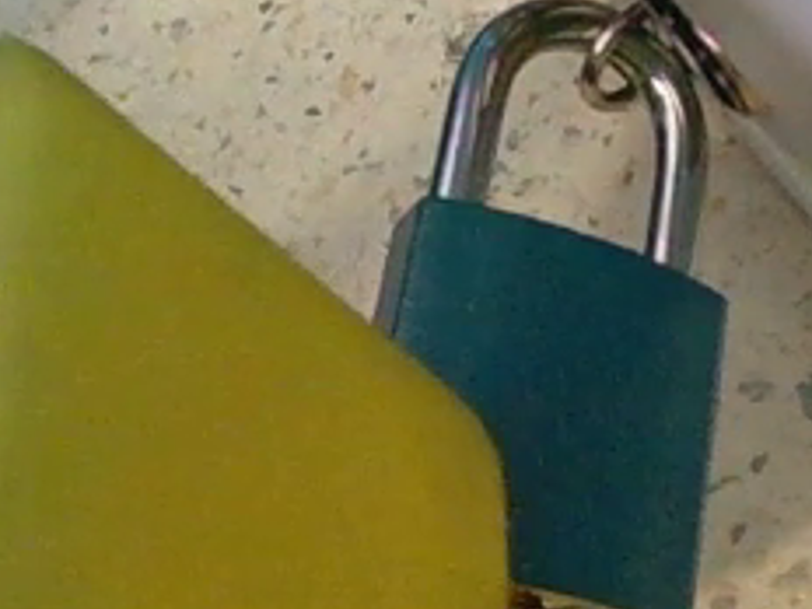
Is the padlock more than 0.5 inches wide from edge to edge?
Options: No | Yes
Yes

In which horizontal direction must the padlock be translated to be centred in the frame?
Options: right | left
left

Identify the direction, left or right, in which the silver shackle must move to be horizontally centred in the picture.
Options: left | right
left

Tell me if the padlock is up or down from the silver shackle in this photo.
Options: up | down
down

